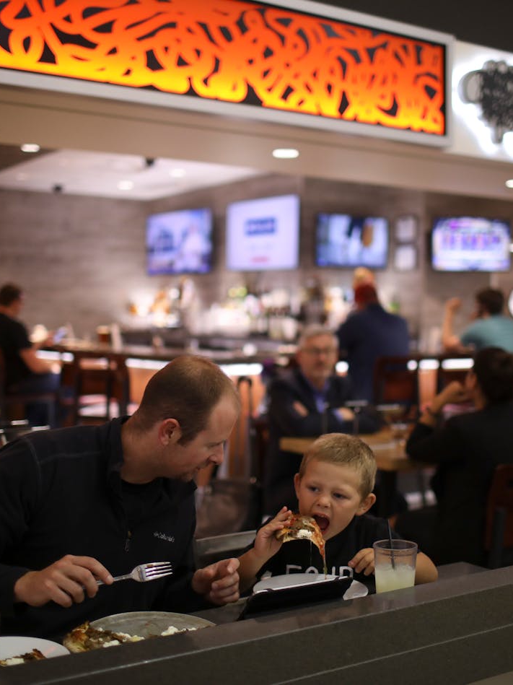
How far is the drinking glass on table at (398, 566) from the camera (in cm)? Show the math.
Opposite edges: (395, 539), (395, 590)
Actual span ≈ 10.5 cm
Span in pixels = 590 - 539 = 51 px
Focal length ≈ 880 px
Depth = focal length * actual span / span in pixels = 880 * 10.5 / 51 = 181.2 cm
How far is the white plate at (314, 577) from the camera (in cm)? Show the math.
Opposite edges: (257, 582), (369, 590)
Actual span ≈ 22.5 cm
Span in pixels = sqrt((369 - 257)^2 + (590 - 582)^2) = 112 px
Depth = focal length * actual span / span in pixels = 880 * 22.5 / 112 = 176.8 cm
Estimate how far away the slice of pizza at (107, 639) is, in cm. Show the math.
Opposite edges: (69, 651), (142, 637)
Actual span ≈ 13.5 cm
Span in pixels = sqrt((142 - 69)^2 + (651 - 637)^2) = 74 px
Depth = focal length * actual span / span in pixels = 880 * 13.5 / 74 = 160.5 cm
